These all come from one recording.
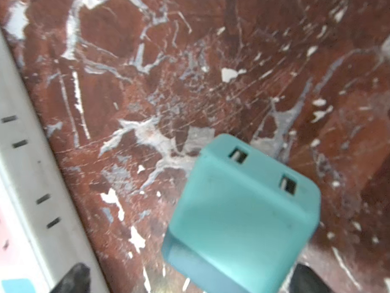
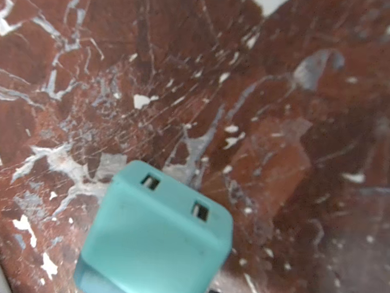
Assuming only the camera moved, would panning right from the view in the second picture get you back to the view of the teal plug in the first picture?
No
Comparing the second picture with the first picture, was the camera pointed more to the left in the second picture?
No
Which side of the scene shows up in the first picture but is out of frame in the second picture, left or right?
Left
